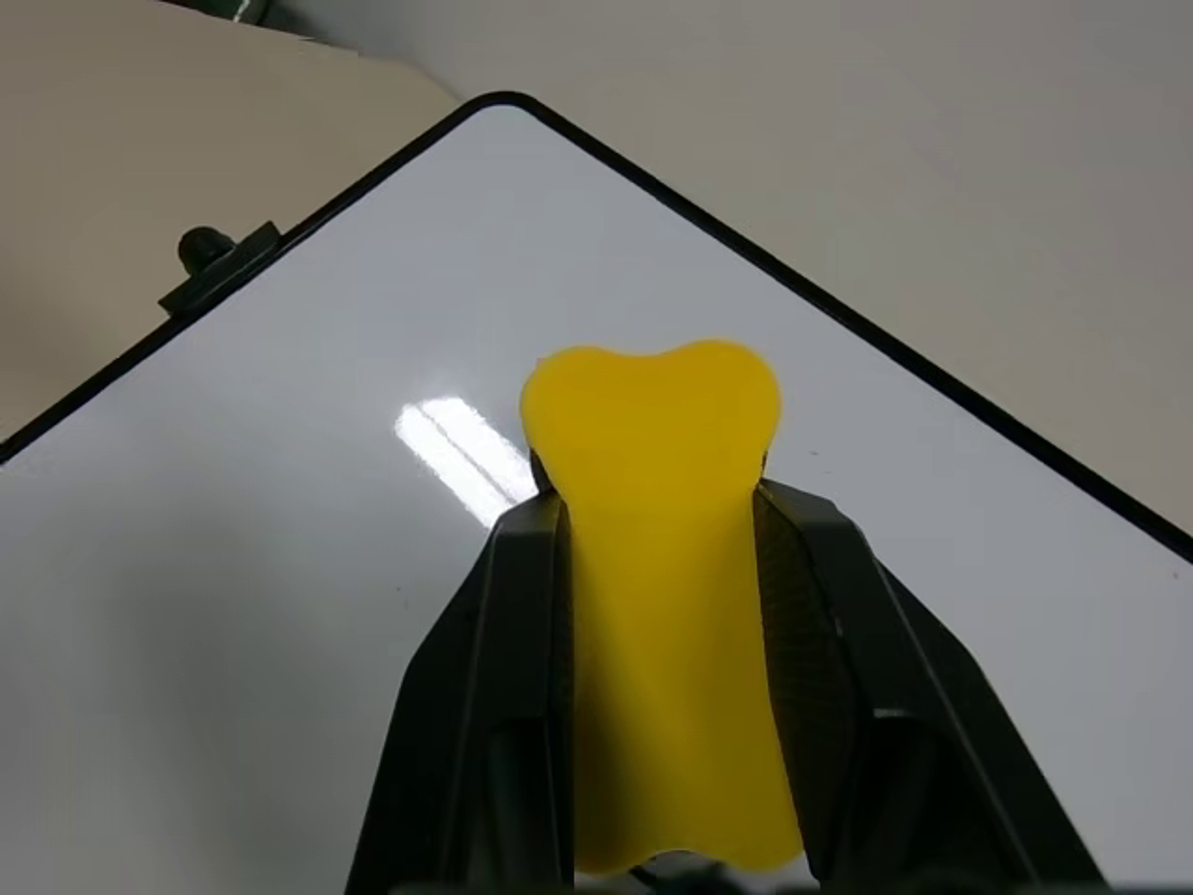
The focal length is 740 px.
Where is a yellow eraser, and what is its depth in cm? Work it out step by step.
Location: (657, 560)
Opposite edges: (647, 356), (672, 849)
Span in the image = √((672 - 647)² + (849 - 356)²) = 494 px
Real span ≈ 6.4 cm
Depth = focal length · real span / span in the image = 740 · 6.4 / 494 = 9.6 cm
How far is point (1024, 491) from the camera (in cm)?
14.2
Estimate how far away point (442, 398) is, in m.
0.162
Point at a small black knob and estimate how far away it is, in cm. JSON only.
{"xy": [204, 245], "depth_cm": 17.3}
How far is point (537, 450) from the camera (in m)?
0.100
